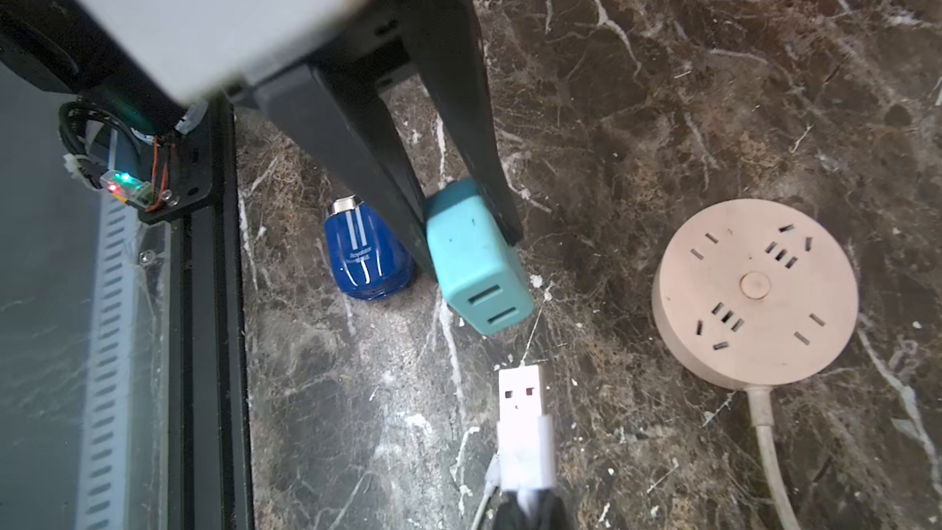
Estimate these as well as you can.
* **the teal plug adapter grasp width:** 2.7 centimetres
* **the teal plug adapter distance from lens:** 13.2 centimetres
